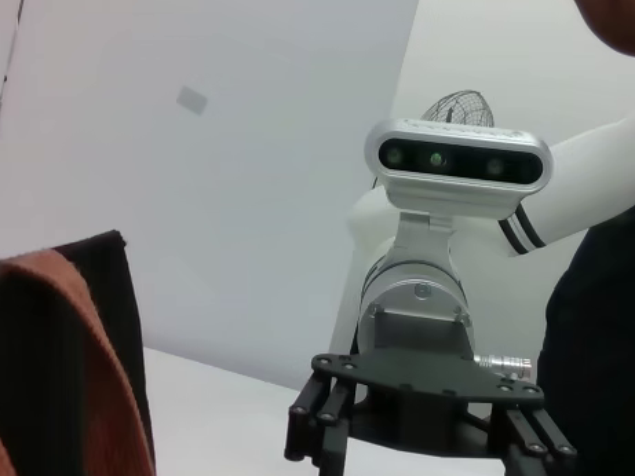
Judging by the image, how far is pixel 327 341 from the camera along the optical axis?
2.953 ft

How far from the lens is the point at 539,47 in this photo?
2.50 m

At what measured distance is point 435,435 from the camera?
0.37m

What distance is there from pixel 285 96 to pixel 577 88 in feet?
6.06

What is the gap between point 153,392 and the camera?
780 mm

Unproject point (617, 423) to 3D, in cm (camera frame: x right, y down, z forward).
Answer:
(33.4, 20.7, 95.3)

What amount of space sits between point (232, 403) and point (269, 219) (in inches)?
7.93

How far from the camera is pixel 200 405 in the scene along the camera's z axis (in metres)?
0.78

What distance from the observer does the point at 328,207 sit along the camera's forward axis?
0.89 m

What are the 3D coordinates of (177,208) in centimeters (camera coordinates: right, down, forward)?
(-15.0, -3.2, 89.4)

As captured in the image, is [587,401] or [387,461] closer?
[387,461]

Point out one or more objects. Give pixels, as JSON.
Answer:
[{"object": "bag", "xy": [48, 368]}]

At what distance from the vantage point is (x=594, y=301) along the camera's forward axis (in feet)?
3.20

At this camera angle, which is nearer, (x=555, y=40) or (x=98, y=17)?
(x=98, y=17)

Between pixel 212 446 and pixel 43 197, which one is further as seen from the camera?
pixel 43 197

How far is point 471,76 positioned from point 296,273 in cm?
176.7

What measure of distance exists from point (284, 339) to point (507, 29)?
1.84m

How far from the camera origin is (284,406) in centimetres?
83.1
